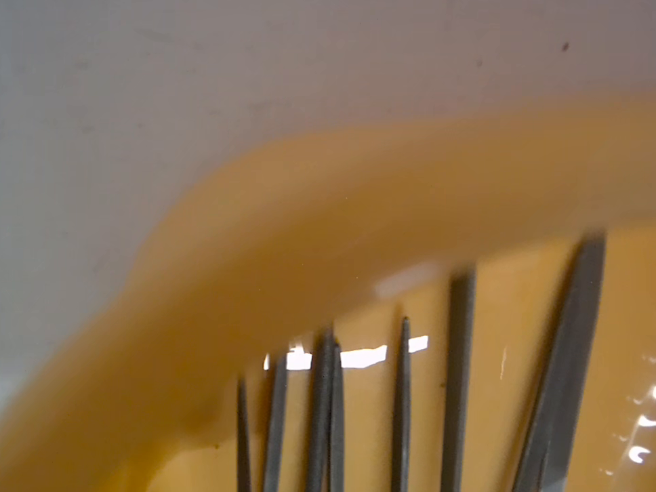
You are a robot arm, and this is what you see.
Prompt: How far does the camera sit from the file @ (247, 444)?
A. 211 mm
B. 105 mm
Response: B.

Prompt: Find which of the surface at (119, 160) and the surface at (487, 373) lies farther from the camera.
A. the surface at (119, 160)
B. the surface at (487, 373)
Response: B.

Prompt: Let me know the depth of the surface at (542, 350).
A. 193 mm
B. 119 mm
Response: B.

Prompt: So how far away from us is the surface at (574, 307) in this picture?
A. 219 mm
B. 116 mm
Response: B.

